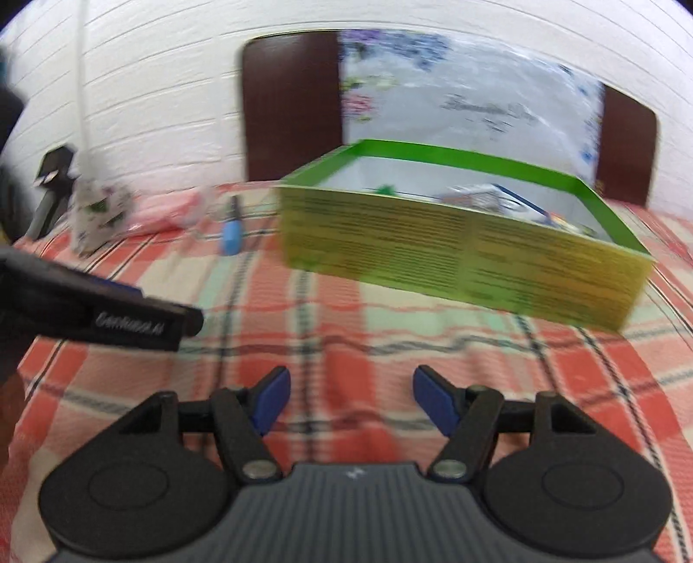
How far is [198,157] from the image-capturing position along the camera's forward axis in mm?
480

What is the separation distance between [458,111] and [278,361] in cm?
45.9

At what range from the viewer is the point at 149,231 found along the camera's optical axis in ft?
1.024

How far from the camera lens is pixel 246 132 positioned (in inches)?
17.75

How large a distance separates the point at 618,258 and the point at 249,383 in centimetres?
23.1

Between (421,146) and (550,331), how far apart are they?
0.855ft

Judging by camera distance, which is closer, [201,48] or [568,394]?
[568,394]

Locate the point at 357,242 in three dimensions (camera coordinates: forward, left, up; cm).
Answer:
(21.5, -0.2, 3.7)

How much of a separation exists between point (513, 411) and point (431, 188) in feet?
1.100

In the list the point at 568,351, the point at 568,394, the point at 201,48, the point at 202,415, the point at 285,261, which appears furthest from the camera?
the point at 201,48

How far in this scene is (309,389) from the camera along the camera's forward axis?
0.501ft

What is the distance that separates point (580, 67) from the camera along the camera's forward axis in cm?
36.2

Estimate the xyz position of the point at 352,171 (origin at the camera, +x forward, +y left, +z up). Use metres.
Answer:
(0.349, 0.003, 0.145)

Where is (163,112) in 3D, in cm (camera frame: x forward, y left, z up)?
(42.5, 33.9, 32.9)

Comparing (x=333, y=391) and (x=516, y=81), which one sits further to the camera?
(x=516, y=81)

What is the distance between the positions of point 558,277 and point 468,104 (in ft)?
1.237

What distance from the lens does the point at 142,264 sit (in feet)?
0.853

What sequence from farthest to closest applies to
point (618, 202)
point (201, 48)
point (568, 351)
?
1. point (618, 202)
2. point (201, 48)
3. point (568, 351)

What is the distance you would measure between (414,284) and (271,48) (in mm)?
437

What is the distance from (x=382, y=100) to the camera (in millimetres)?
417

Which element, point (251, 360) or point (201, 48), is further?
point (201, 48)

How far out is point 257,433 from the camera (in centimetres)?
6.9

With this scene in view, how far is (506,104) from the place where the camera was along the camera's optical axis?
40.8 cm
